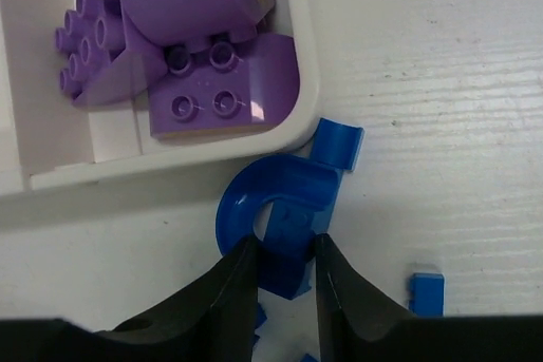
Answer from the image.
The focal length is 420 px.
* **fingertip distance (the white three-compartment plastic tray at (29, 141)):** 10 cm
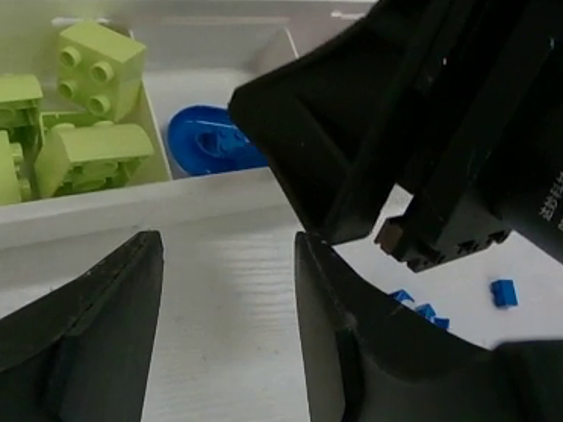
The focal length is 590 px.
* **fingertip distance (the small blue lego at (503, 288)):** 26 cm
